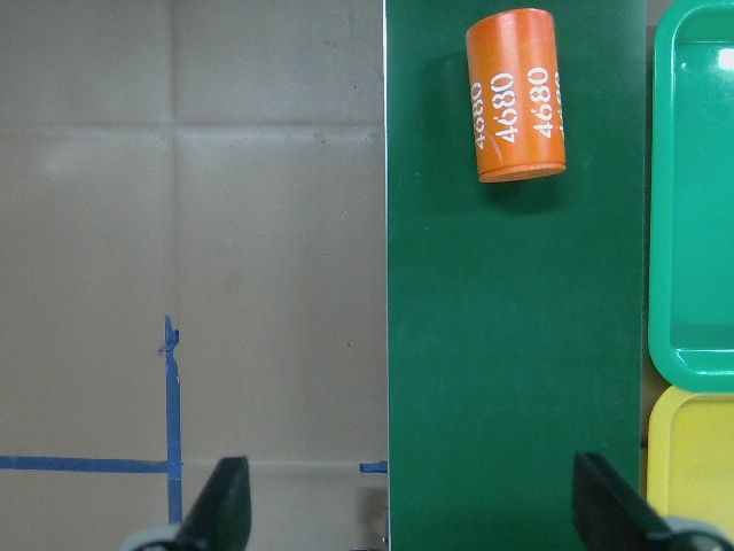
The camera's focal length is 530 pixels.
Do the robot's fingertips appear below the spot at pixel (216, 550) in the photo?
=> No.
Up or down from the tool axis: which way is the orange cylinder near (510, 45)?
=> Up.
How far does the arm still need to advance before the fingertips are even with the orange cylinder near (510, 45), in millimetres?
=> Around 126 millimetres.
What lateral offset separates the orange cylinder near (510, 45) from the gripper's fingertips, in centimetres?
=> 6.0 centimetres to the right.
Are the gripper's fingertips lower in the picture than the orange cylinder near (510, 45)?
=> Yes.
